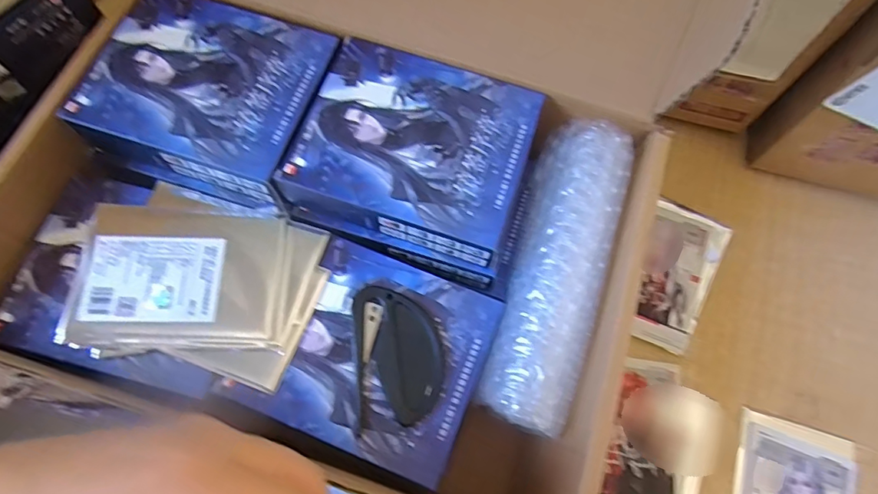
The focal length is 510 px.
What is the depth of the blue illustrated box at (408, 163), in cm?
29.2
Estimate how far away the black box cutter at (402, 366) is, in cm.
26.2
